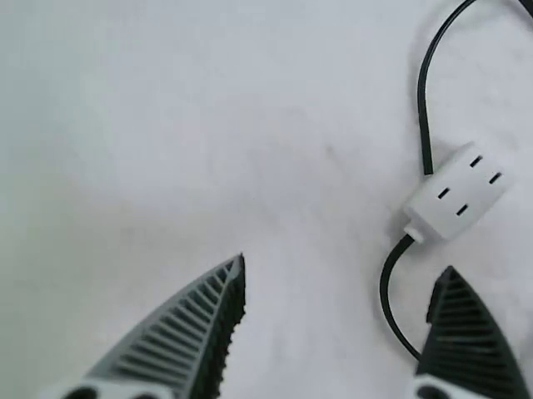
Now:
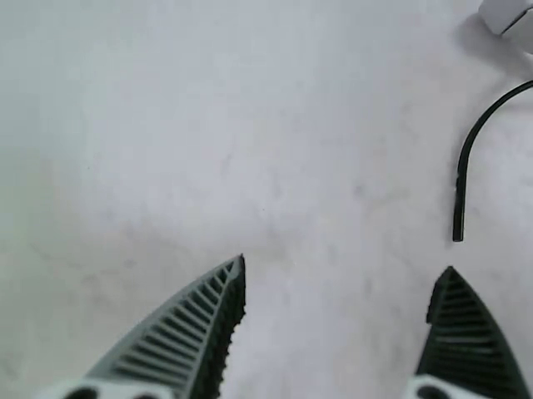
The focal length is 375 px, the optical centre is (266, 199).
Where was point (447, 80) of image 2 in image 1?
[391, 16]
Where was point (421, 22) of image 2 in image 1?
out of view
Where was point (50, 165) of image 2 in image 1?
[62, 199]
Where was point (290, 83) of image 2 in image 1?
[243, 63]
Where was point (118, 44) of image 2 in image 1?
[77, 69]
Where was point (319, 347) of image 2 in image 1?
[323, 291]
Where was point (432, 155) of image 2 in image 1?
[389, 98]
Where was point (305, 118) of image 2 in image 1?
[265, 95]
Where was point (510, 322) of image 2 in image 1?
[480, 233]
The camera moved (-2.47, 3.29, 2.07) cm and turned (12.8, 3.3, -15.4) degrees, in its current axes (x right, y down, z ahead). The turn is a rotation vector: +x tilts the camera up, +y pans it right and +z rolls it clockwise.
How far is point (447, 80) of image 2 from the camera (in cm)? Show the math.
Match in image 1: (391, 16)
Lens distortion: small
With the camera's turn undone = (391, 16) rotated by (-12.8, -3.3, 15.4) degrees = (390, 145)
Shift in y = 145 - 80 = 65 px
Pixels from centre = 145 - 199 = -54 px
Depth = (focal length · move down - pixels from centre · move ahead) / shift = (375 · 3.29 - (-54) · 2.07) / 65 = (1233.75 - (-111.78)) / 65 = 1345.53 / 65 = 20.7 cm
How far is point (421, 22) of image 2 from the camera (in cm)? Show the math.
Match in image 1: out of view, so can't triangulate
Depth ≈ 21.6 cm
